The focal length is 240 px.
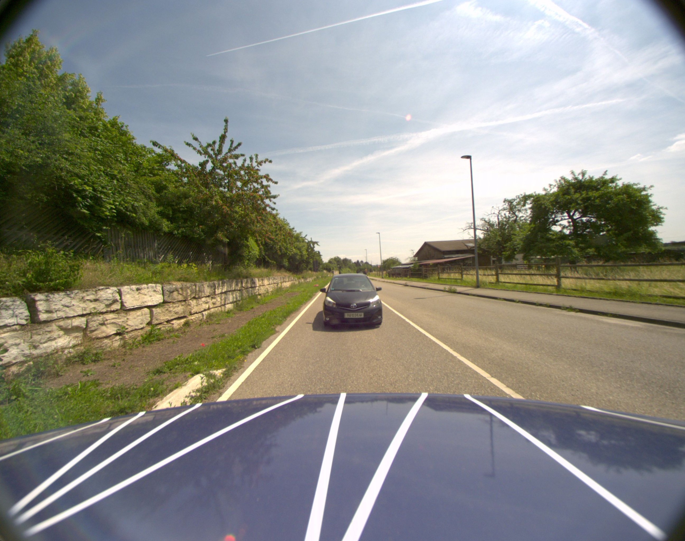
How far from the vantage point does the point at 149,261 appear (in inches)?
345

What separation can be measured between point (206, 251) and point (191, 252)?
1192 mm

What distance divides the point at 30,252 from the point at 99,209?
158 centimetres

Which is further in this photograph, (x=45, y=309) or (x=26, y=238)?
(x=26, y=238)

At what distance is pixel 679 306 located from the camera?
686 centimetres

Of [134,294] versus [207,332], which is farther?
[207,332]

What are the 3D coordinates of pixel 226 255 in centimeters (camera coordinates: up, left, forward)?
(97, 627, 1284)

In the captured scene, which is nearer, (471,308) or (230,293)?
(471,308)

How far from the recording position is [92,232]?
235 inches

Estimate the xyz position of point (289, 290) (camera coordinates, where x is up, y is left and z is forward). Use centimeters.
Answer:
(-151, 468, 2059)

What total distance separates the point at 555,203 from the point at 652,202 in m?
4.79

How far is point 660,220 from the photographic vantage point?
51.4 ft

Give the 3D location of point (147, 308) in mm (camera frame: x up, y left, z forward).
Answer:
(-872, 4845, 5946)

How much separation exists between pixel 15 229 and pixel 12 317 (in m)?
3.10

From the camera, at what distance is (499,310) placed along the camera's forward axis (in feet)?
29.0

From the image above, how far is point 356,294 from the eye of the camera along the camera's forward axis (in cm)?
742

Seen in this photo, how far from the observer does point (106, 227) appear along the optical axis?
6.84 metres

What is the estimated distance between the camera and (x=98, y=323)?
4.76 meters

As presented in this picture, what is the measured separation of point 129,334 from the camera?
5381 millimetres

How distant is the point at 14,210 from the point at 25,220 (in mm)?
1047

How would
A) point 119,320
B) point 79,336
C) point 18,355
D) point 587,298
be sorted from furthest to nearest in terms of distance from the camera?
point 587,298
point 119,320
point 79,336
point 18,355

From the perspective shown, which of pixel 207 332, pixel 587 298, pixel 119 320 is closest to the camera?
pixel 119 320

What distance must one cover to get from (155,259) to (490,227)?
100ft
